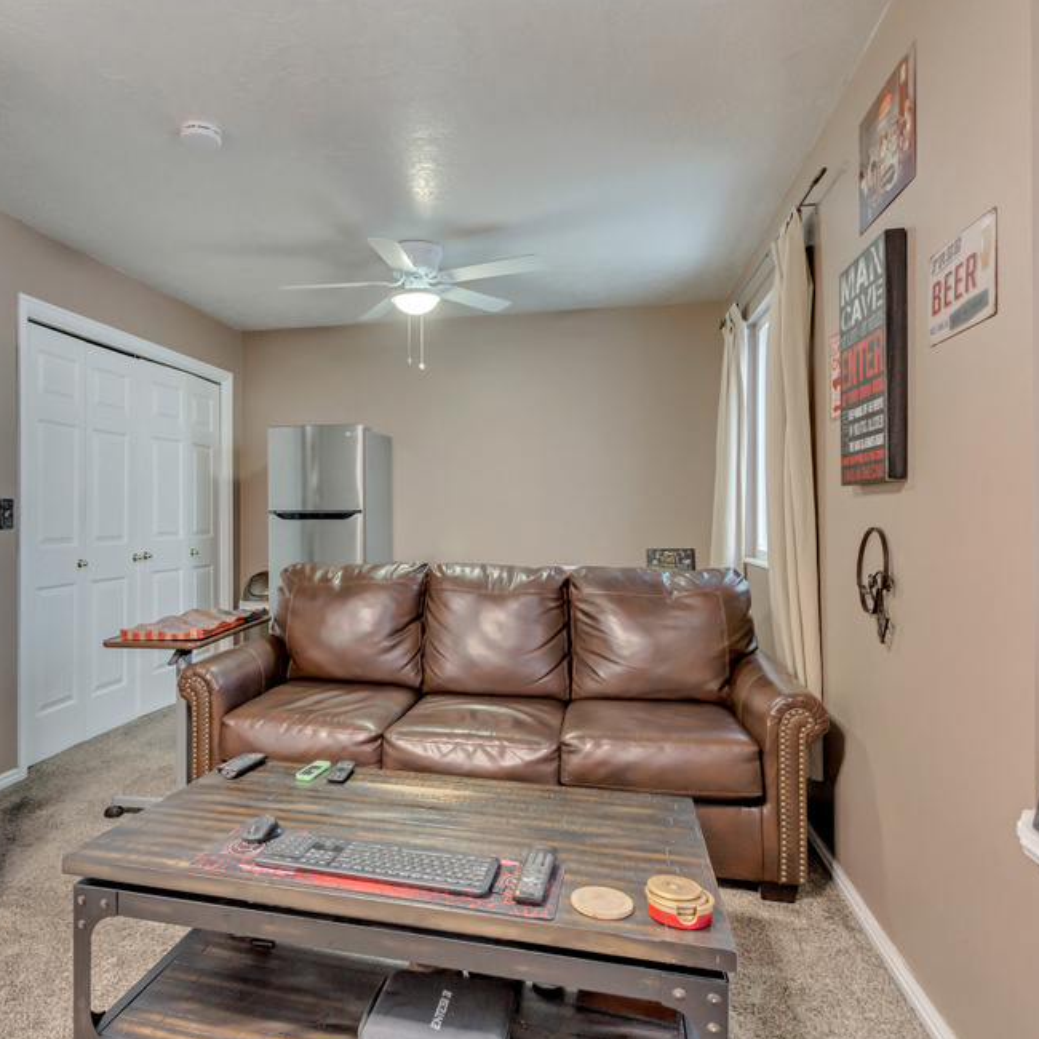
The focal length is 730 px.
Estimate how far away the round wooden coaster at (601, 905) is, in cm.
124.1
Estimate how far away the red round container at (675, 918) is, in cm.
119.3
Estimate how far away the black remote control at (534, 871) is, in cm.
131.2
